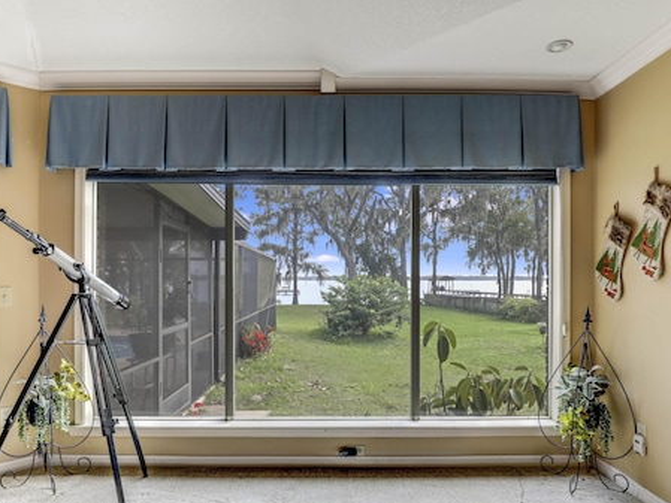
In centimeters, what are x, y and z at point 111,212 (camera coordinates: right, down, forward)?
(-145, -25, 305)

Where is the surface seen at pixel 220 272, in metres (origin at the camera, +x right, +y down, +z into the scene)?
(-0.75, 0.14, 3.07)

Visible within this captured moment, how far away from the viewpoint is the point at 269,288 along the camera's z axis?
3.07 meters

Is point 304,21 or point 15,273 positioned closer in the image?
point 304,21

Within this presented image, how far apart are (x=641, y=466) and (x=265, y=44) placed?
306 centimetres

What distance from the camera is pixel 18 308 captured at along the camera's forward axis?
2.84 metres

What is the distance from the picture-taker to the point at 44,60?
2724mm

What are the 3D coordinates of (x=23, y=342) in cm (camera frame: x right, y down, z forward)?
(-191, 56, 285)

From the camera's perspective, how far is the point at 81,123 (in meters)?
2.85

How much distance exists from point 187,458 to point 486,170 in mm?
2603

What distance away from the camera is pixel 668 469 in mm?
2304

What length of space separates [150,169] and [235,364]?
1.35 meters

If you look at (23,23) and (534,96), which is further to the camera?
(534,96)

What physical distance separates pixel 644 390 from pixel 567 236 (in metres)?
0.98

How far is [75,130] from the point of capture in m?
2.85

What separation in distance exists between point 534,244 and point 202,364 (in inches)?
91.5

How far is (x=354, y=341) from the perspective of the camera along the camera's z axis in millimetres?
3059

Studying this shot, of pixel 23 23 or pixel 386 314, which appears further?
pixel 386 314

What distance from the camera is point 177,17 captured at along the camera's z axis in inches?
90.5

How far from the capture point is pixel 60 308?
2.91 metres

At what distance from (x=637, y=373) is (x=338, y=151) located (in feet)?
6.92
